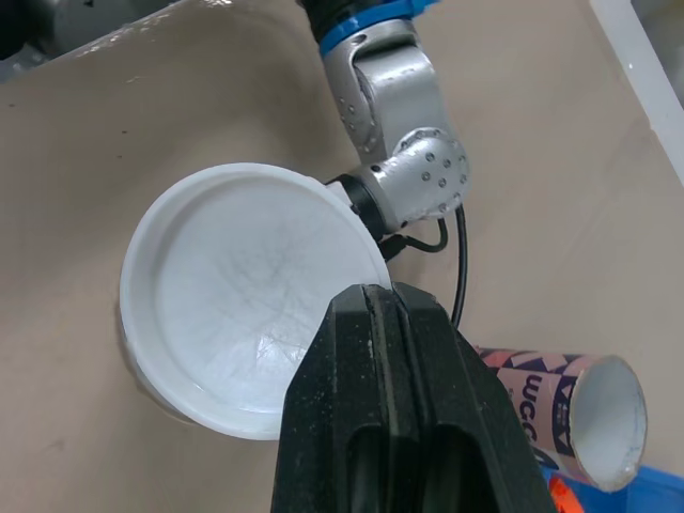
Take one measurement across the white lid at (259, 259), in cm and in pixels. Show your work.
Actual size ≈ 6.5 cm
Endpoints: (160, 393), (317, 183)
Size in the image = √((317 − 160)² + (393 − 183)²) = 262 px
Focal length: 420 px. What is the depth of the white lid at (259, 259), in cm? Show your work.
Depth = focal length × actual size / size in the image = 420 × 6.5 / 262 = 10.4 cm
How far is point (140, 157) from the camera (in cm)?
24.8
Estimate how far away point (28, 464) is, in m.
0.210
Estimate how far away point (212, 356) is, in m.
0.109
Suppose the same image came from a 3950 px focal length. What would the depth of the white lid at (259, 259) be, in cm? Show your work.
Depth = focal length × actual size / size in the image = 3950 × 6.5 / 262 = 98.0 cm
